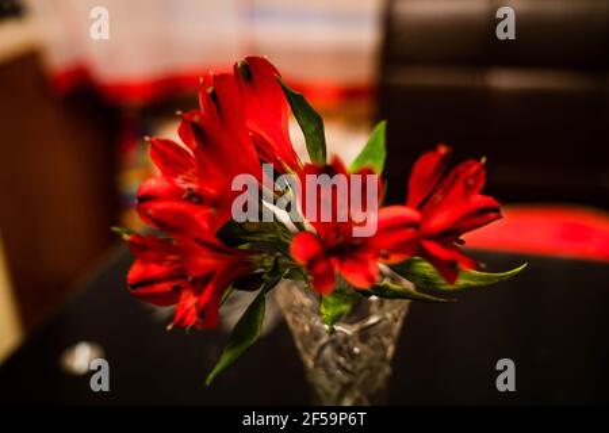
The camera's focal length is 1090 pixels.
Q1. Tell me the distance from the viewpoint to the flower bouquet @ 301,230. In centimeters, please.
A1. around 52.9 cm

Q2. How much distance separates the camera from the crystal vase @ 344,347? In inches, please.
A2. around 23.1 in

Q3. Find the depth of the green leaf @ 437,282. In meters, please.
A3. around 0.534 m

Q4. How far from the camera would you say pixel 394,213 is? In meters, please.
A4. around 0.488 m

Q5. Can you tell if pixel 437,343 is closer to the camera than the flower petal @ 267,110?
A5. no

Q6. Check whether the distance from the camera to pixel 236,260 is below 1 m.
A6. yes

